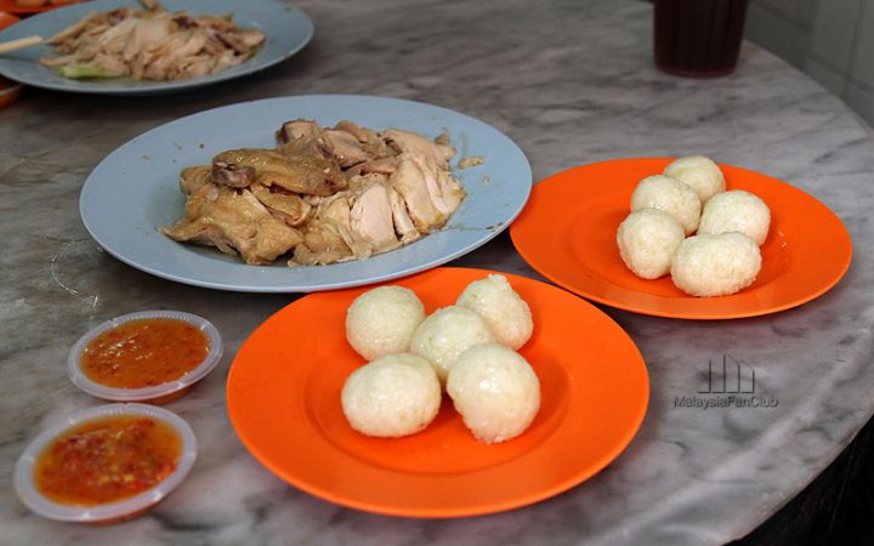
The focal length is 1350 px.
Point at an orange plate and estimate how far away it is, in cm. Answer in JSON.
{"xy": [446, 450], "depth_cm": 58.2}
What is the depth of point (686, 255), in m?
0.66
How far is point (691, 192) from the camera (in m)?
0.71
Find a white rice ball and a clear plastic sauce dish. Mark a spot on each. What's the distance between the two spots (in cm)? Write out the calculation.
White rice ball: at (494, 392), depth ≈ 57.2 cm
Clear plastic sauce dish: at (105, 462), depth ≈ 56.7 cm
Difference in the image plane ≈ 16.6 cm
Depth difference = 57.2 - 56.7 = 0.5 cm
Distance = √(difference in the image plane² + depth difference²) = √(16.6² + 0.5²) = 16.6 cm
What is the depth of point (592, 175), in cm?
78.4
